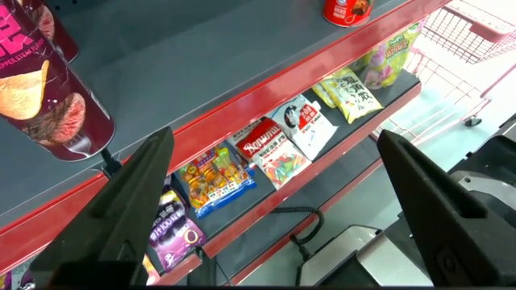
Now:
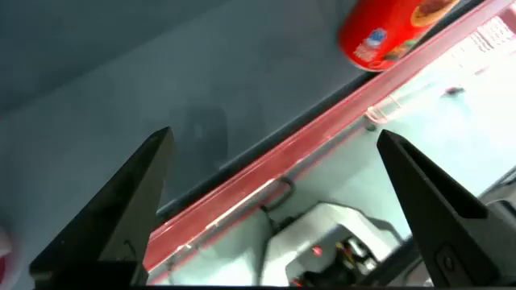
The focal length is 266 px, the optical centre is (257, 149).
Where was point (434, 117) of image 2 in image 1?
[455, 145]
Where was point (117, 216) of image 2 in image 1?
on the gripper
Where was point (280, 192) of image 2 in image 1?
[310, 223]
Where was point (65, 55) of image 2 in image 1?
[147, 33]
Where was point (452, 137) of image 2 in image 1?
hidden
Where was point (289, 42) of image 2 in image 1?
[288, 16]
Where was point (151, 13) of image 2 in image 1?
[199, 11]
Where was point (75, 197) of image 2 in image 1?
[150, 97]
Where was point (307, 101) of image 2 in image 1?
[303, 42]
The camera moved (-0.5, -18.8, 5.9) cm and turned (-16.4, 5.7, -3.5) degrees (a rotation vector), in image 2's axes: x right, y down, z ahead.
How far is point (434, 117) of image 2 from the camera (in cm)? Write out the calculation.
Same point in image 1: (455, 145)
Lens distortion: small
Corrected for the turn = (455, 145) rotated by (16.4, -5.7, 3.5) degrees = (425, 81)
Shift in y = 81 - 117 = -36 px
Pixels from centre = 81 - 149 = -68 px
Depth = (focal length * move down - pixels from centre * move ahead) / shift = (266 * (-18.8) - (-68) * 5.9) / (-36) = (-5000.8 - (-401.2)) / (-36) = -4599.6 / (-36) = 127.8 cm
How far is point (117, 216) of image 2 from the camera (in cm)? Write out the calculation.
Same point in image 1: it moves with the camera, so can't triangulate
Depth: about 7.9 cm
